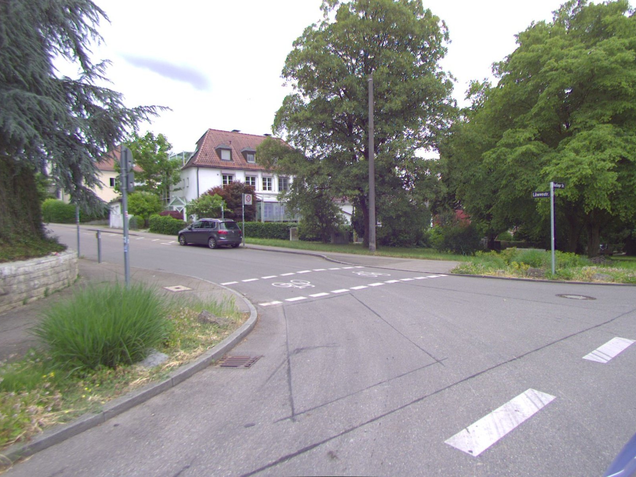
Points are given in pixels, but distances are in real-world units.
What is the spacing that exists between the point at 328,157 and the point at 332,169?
345 cm

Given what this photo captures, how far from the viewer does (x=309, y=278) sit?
11937 millimetres

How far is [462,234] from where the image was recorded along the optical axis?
27902mm

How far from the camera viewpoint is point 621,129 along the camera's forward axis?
18.3 meters

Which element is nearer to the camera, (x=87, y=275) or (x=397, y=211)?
(x=87, y=275)

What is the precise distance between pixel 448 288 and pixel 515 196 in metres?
15.1

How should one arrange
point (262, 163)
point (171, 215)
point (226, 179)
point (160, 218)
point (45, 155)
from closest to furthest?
point (45, 155), point (262, 163), point (160, 218), point (171, 215), point (226, 179)

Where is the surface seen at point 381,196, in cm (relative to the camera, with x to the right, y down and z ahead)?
(360, -226, 2197)

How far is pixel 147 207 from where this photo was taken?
37.0 metres

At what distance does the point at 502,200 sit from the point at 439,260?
32.7 ft

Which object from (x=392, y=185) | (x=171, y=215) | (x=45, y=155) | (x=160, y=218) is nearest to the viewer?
(x=45, y=155)

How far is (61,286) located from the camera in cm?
1013

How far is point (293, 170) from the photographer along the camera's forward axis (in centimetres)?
2328

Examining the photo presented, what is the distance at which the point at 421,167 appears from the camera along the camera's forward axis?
79.8 ft

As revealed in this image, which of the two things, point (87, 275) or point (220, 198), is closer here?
point (87, 275)

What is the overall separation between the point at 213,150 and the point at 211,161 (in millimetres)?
2255

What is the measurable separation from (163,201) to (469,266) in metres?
35.0

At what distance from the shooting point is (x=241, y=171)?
41.7 metres

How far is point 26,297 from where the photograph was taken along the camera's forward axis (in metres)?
8.51

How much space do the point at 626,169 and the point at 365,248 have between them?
14.1 m

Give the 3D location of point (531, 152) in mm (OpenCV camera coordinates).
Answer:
(11108, -4287, 19989)

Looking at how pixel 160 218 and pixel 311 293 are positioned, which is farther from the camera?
pixel 160 218

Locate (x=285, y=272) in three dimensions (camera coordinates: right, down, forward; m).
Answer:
(-1.08, 1.11, 13.25)
